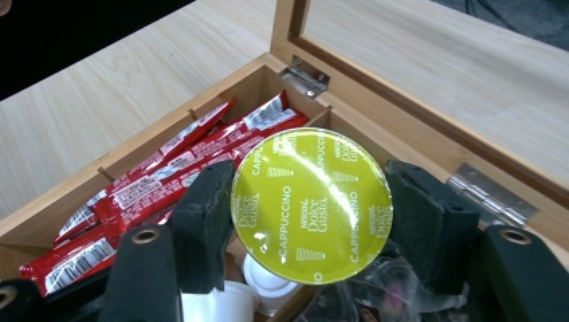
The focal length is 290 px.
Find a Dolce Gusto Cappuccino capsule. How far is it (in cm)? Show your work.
Pixel: (313, 209)
Endpoints: (232, 219), (390, 193)
Span in pixels = √((390 − 232)² + (219 − 193)²) = 160 px
True span ≈ 4.7 cm
Depth = focal length × true span ÷ span in pixels = 290 × 4.7 ÷ 160 = 8.5 cm
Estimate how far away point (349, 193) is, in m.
0.086
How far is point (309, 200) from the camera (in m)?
0.085
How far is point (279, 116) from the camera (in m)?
0.214
